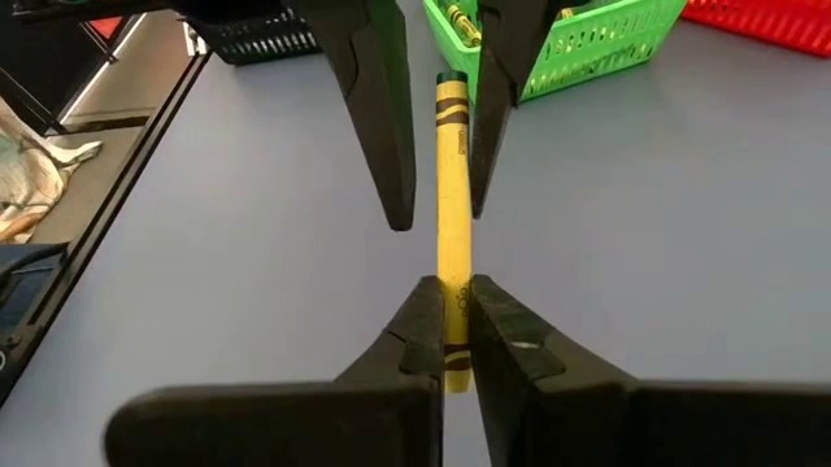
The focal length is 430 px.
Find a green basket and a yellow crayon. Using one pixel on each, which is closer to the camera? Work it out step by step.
Green basket: at (607, 39), depth ≈ 25.2 cm
Yellow crayon: at (455, 221), depth ≈ 10.5 cm
Depths: 10.5 < 25.2
Closer: yellow crayon
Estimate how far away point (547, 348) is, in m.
0.07
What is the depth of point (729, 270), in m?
0.20
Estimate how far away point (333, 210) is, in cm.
25.8
